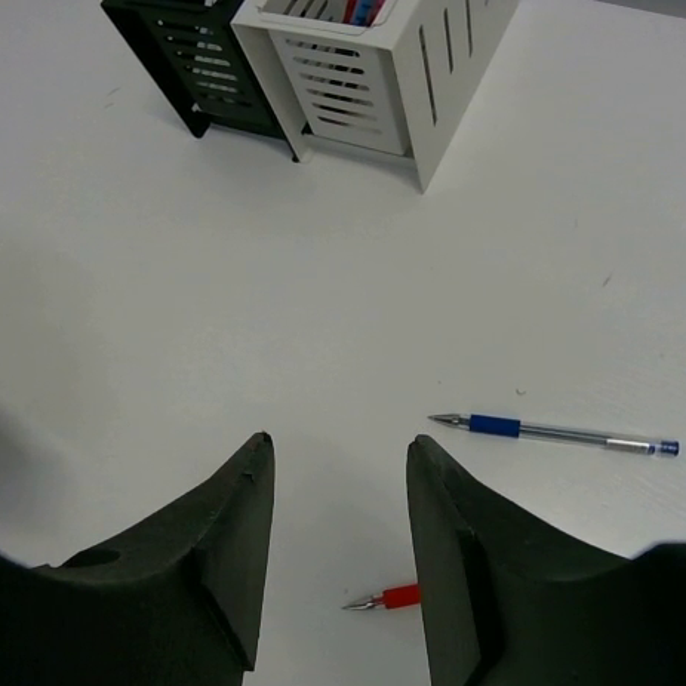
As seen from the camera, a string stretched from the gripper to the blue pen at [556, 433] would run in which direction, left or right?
right
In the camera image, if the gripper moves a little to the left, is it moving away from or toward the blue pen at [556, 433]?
away from
